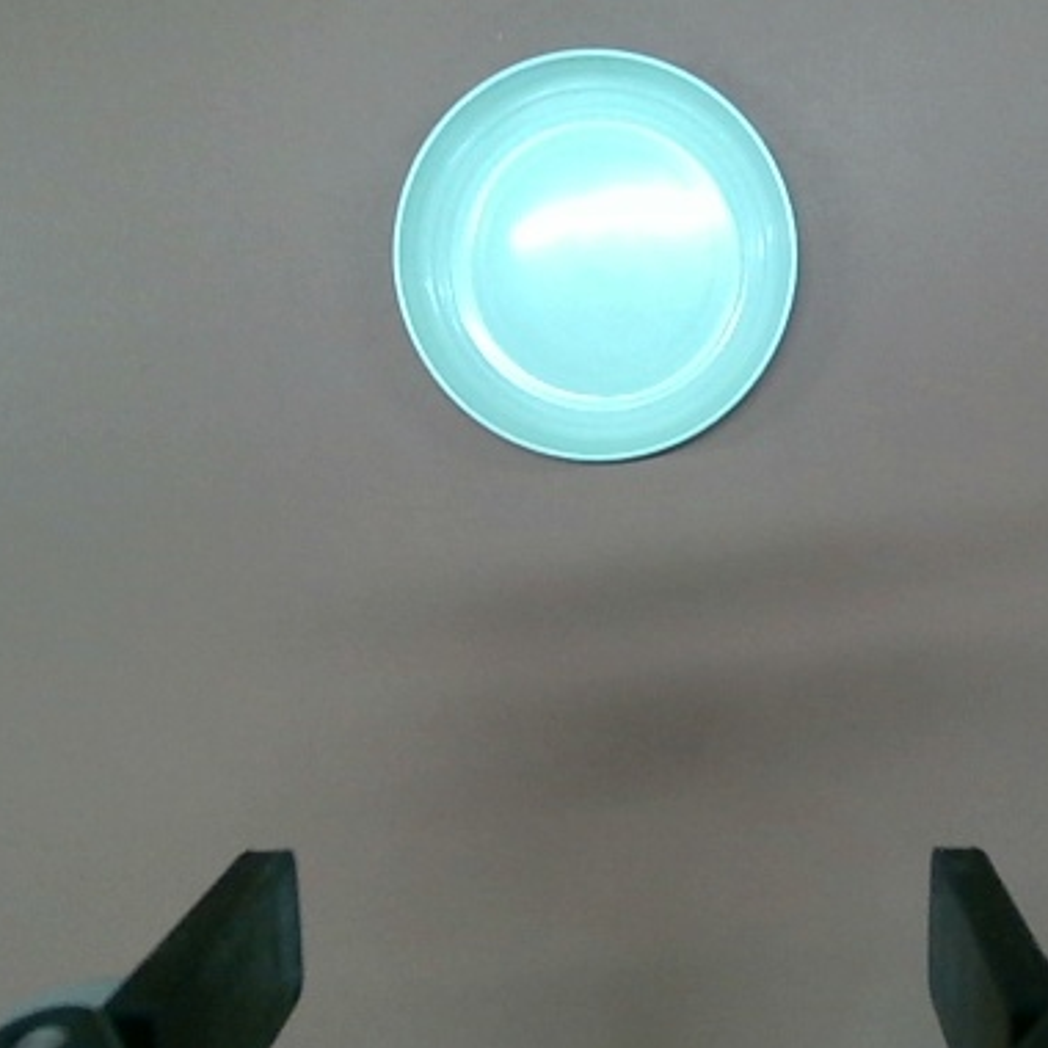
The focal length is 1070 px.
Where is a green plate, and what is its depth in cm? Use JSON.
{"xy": [594, 227], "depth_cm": 53.8}
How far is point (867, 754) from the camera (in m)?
0.575
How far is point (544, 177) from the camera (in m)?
0.535
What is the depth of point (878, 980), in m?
0.591
